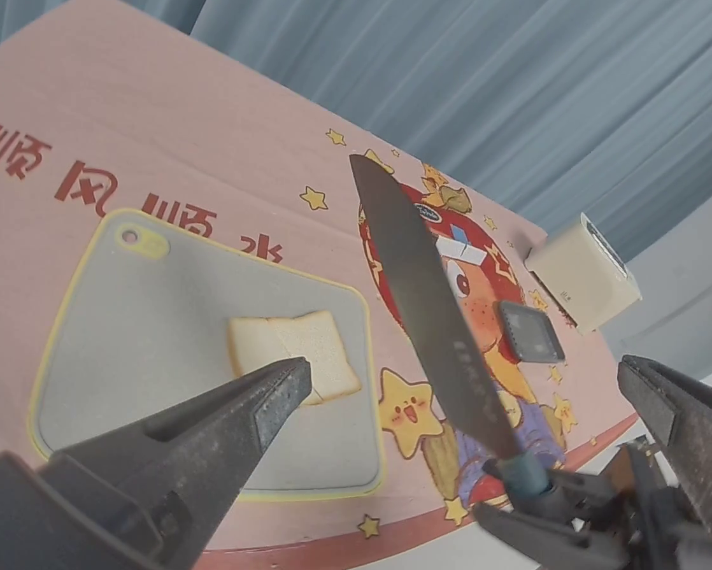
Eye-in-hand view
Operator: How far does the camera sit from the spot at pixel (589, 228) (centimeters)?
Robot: Around 56.7 cm.
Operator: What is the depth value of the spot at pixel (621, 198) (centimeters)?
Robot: It's about 151.7 cm away.
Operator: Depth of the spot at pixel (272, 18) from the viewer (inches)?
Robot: Its depth is about 29.5 in.
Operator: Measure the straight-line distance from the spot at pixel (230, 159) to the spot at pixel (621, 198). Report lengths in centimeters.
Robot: It's about 209.7 cm.
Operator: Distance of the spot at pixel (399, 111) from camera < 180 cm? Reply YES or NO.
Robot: YES
